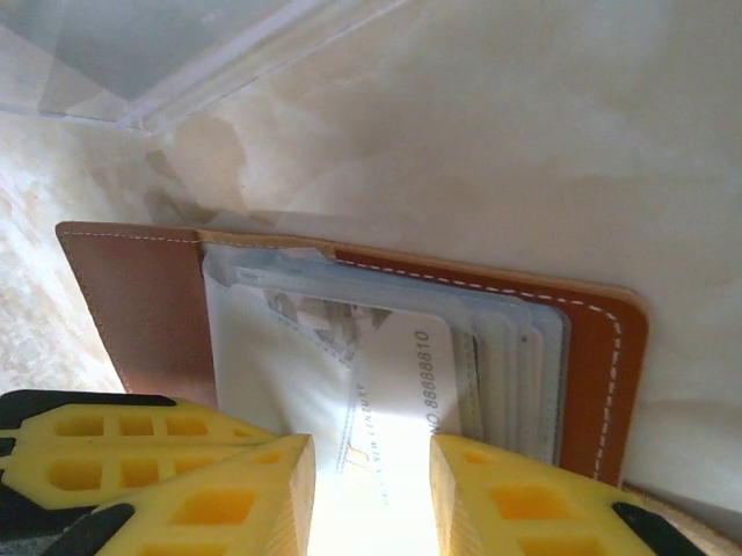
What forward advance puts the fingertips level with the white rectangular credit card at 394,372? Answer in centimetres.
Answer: Approximately 0.5 cm.
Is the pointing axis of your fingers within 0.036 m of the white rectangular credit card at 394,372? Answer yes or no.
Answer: Yes.
